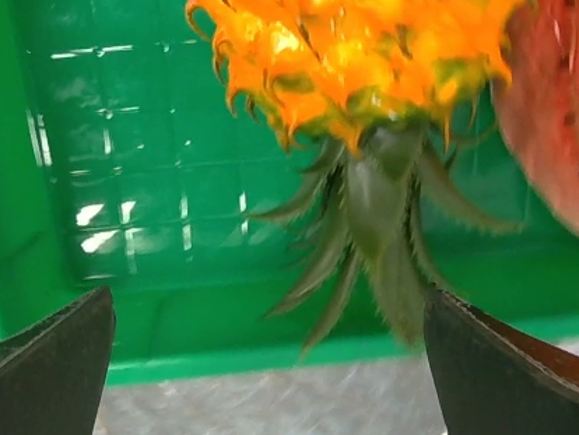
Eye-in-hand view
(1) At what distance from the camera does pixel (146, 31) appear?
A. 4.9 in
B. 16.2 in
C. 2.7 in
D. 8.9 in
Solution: D.
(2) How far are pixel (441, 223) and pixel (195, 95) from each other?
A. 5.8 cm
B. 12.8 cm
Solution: B.
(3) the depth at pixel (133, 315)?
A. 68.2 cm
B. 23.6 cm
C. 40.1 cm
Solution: B.
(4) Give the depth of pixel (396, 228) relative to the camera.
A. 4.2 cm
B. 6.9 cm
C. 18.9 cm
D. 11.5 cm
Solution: C.
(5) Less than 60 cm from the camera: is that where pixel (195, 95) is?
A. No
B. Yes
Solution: B.
